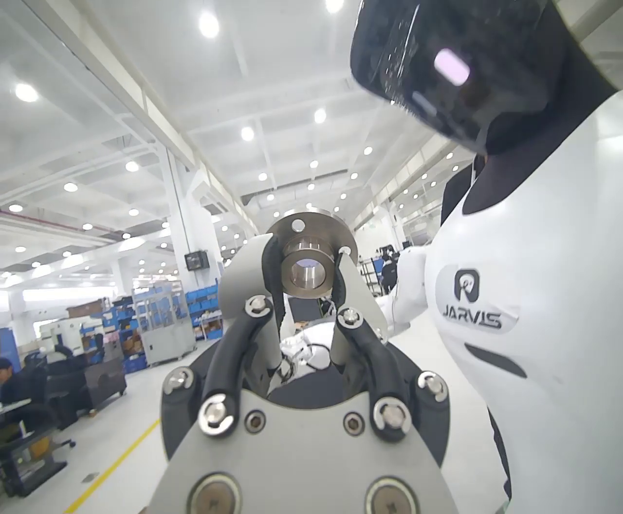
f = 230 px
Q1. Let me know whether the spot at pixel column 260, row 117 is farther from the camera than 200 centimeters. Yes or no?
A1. Yes

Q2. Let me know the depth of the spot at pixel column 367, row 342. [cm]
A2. 8 centimeters

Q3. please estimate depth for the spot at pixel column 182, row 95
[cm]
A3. 466 centimeters

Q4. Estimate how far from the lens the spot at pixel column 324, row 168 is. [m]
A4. 8.20 meters

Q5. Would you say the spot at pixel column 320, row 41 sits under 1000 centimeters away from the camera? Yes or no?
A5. Yes

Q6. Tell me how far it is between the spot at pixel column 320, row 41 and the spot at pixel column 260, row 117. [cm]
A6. 209 centimeters

